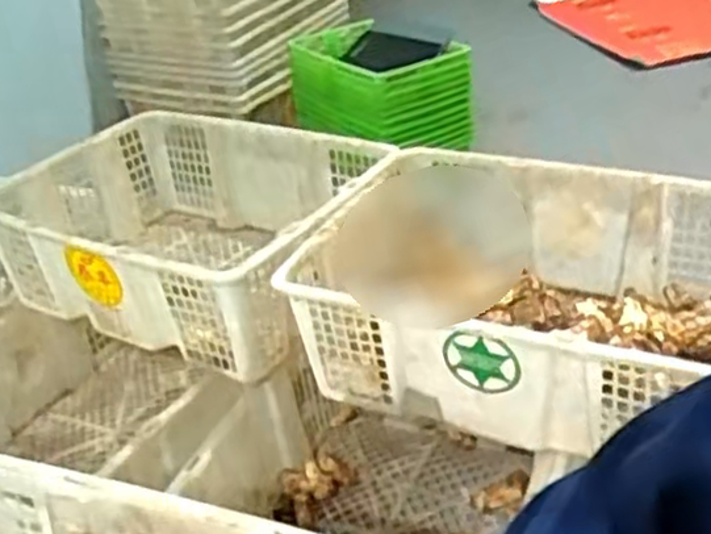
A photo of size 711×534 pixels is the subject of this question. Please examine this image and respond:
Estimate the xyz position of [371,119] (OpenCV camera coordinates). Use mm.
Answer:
(29, -273, 1686)

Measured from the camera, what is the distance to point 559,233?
1.15 metres

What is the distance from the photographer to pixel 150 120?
4.658ft

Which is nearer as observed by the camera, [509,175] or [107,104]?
[509,175]

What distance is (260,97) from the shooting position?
1962 millimetres

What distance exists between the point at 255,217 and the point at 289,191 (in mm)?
84

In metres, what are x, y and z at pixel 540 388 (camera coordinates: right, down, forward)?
(0.176, 0.116, 0.867)

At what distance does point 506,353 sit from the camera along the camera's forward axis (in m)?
0.85

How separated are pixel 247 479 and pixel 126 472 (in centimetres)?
13.6

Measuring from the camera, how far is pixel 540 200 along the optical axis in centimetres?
113.8

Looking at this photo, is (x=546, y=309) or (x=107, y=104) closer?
(x=546, y=309)

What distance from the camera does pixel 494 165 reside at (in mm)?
1137

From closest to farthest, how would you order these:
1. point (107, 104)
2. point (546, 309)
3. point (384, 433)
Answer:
point (546, 309), point (384, 433), point (107, 104)

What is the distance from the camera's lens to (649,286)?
1104mm

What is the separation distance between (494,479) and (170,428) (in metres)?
0.39

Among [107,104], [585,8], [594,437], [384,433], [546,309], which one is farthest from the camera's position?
[585,8]

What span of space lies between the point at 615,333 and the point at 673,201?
0.17 m

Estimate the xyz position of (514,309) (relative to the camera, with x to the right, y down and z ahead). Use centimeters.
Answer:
(18.8, 5.1, 107.9)

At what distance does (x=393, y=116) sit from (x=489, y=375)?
886 mm

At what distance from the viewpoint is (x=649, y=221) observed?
3.568 ft

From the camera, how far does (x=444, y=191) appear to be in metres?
1.12

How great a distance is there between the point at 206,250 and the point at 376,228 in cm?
34.4
